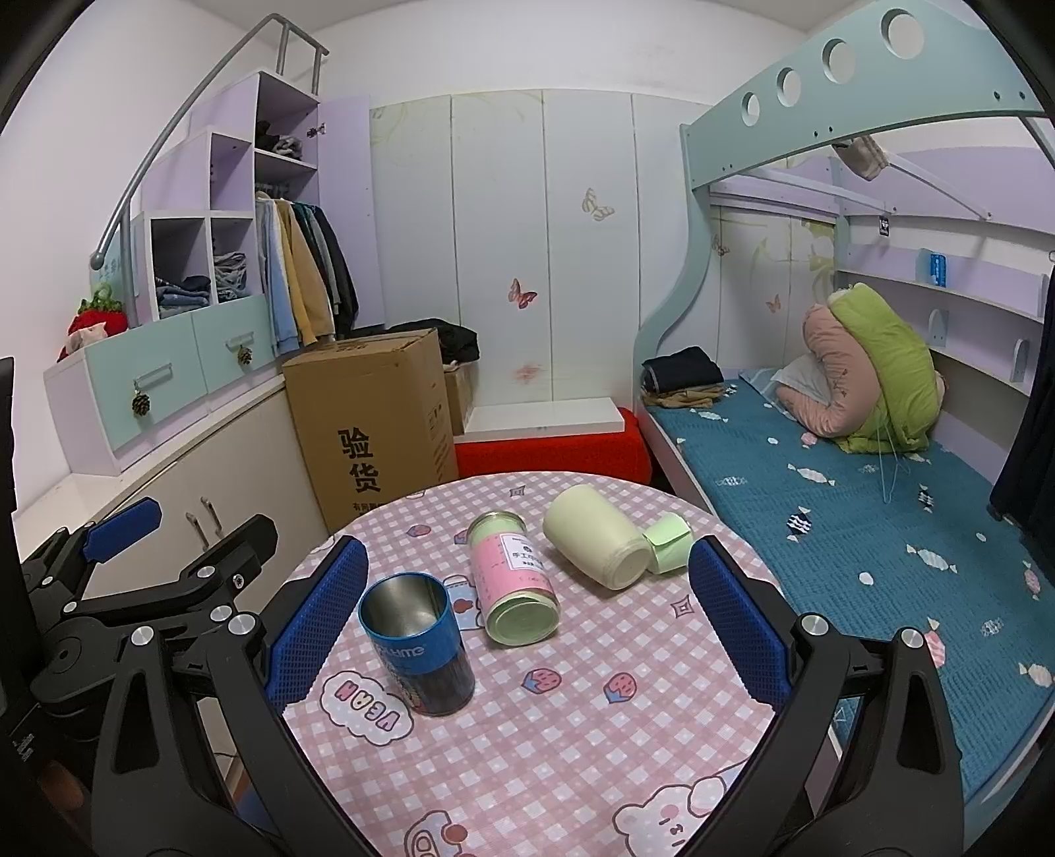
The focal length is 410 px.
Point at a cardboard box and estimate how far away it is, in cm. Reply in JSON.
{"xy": [463, 379], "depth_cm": 164.4}
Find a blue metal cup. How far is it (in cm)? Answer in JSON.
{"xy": [408, 620], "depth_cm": 26.1}
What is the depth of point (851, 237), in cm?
143.5
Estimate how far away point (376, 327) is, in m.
1.684
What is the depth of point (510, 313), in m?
1.733
